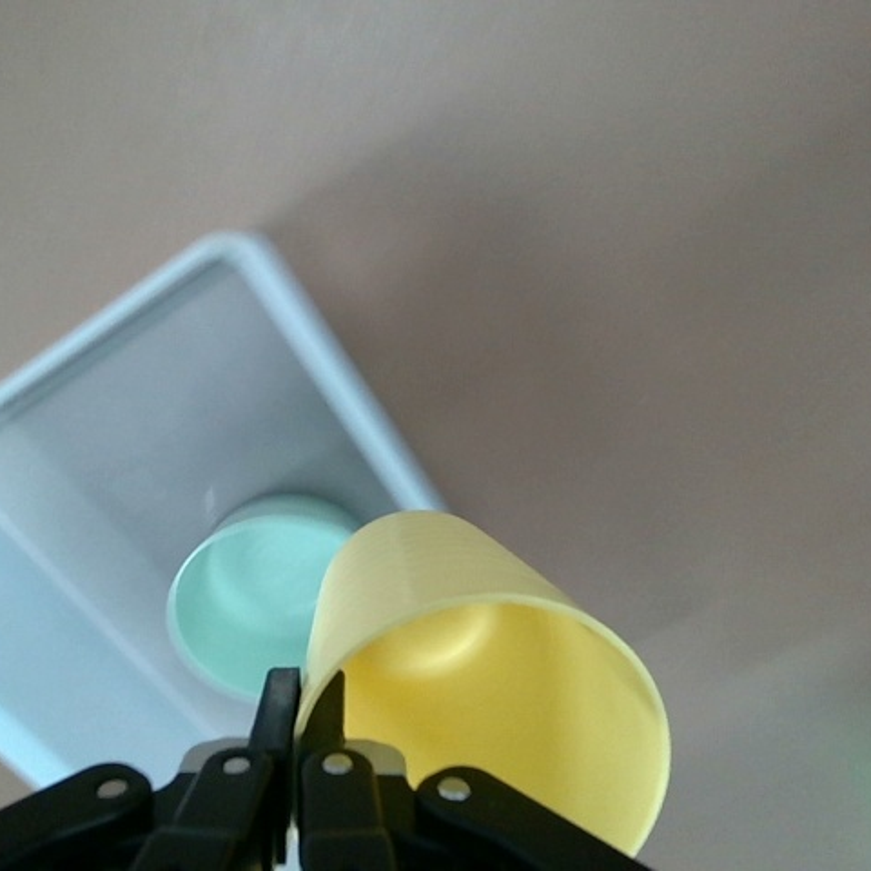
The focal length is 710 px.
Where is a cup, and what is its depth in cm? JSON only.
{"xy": [490, 692], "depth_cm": 21.1}
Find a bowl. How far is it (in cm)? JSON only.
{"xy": [244, 608], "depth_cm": 42.2}
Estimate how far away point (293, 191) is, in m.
0.329
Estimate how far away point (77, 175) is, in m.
0.325
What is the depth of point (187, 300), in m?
0.348
